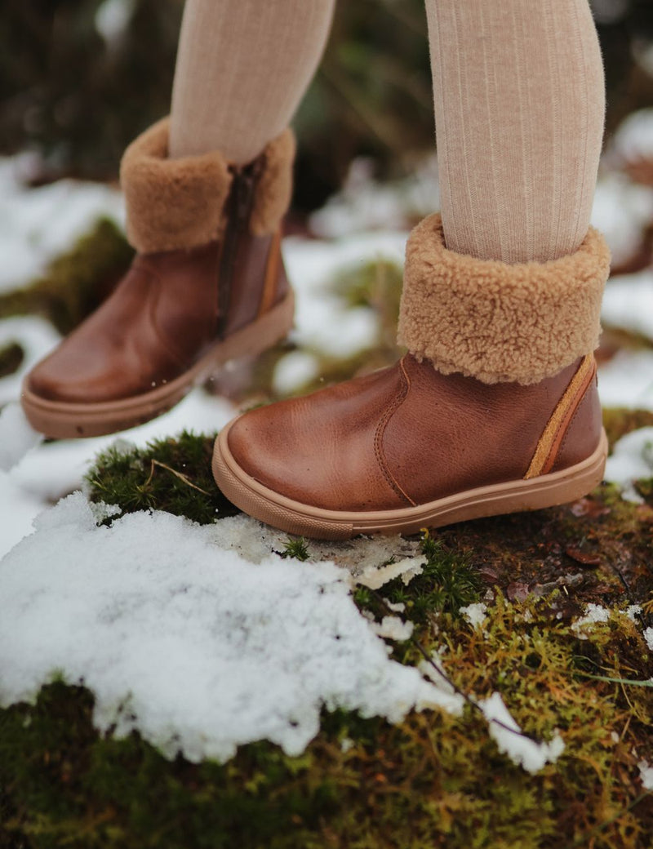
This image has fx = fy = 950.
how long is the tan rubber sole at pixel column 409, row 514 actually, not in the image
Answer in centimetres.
17.3 centimeters
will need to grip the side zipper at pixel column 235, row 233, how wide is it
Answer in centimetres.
1.2 centimeters
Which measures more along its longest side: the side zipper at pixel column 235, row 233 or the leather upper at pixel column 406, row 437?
The leather upper
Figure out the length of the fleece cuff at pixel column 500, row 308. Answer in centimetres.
8.5 centimeters
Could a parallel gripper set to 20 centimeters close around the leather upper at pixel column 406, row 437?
Yes
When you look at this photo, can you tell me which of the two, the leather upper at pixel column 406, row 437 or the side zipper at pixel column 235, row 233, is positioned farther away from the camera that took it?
The side zipper
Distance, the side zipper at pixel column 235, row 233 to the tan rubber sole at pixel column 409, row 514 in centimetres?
22.0 centimeters
